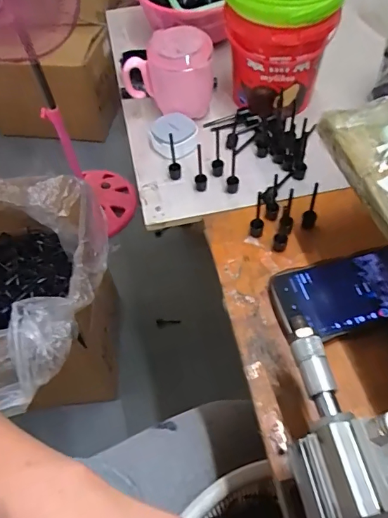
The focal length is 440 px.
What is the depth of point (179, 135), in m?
0.532
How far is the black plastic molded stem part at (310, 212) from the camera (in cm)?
45.9
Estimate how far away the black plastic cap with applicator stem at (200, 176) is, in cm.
49.8
